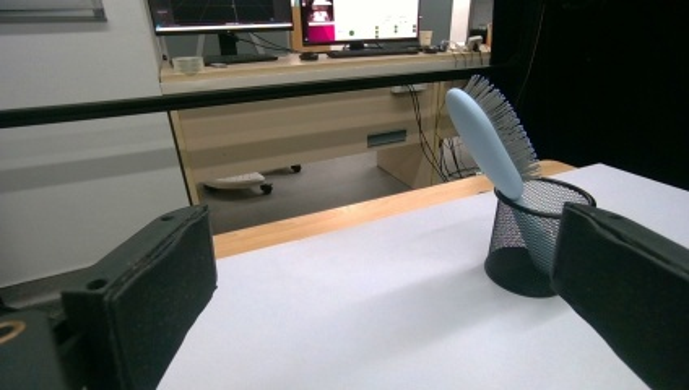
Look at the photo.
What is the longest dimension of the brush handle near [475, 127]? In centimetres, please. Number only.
11.5
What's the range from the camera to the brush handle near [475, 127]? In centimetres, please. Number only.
28.6
